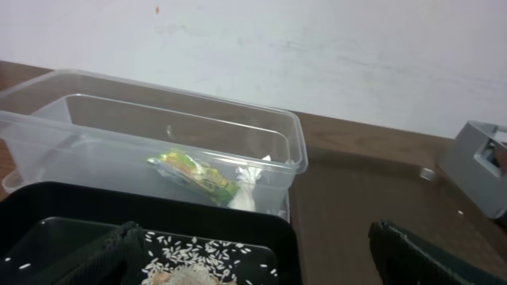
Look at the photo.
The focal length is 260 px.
<question>In the left-right direction, how far is the black tray seen at (57,214) from the fingers? Roughly is fine. Use a full sentence.</question>
<answer>The horizontal offset in the image from the tool tip to the black tray seen at (57,214) is 21 centimeters to the left.</answer>
<question>remaining fingertip advance to the black tray seen at (57,214)? Roughly is fine. Use a full sentence.</question>
<answer>The fingertips would come level with the black tray seen at (57,214) after a forward move of 13 centimeters.</answer>
